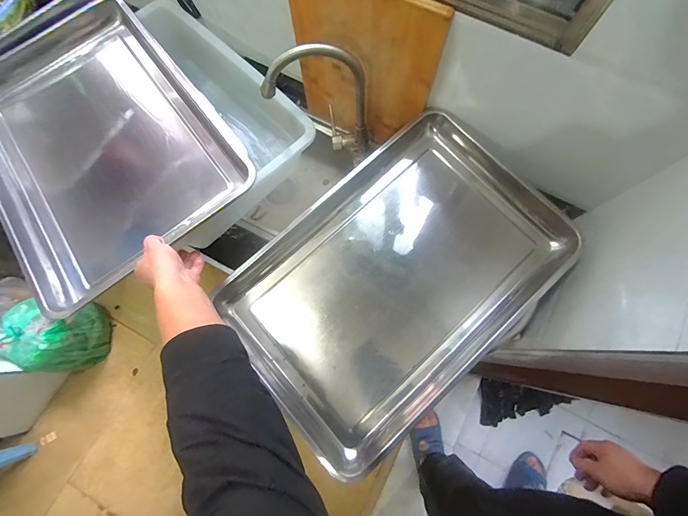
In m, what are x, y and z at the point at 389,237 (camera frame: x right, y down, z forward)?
(0.090, -0.039, 0.688)

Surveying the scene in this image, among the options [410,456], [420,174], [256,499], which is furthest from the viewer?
[410,456]

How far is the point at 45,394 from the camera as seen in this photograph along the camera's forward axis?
133.1 centimetres

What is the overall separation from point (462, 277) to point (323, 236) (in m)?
0.28

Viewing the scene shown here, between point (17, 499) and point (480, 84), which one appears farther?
point (17, 499)

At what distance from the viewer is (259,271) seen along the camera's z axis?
659 mm

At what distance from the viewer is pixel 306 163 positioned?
1005mm

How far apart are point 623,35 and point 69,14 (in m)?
0.95

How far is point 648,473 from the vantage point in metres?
0.46

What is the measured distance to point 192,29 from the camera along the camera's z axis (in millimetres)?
728

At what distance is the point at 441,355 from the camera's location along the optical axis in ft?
2.08

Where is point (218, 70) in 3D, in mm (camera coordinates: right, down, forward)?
(-286, -429, 805)

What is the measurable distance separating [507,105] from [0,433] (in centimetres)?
175.3

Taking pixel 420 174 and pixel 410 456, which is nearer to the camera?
pixel 420 174

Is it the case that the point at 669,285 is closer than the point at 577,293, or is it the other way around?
the point at 669,285

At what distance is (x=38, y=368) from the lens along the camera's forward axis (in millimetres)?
1139

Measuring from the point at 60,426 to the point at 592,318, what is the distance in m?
1.73

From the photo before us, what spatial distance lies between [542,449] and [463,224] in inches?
38.48

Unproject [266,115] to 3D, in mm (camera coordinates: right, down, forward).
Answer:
(-174, -321, 795)

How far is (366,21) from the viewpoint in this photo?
553 mm

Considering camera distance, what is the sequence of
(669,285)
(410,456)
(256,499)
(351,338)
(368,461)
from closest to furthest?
(256,499) < (669,285) < (368,461) < (351,338) < (410,456)

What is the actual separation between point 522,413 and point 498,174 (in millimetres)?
957

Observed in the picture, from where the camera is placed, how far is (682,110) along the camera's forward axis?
1.527 ft
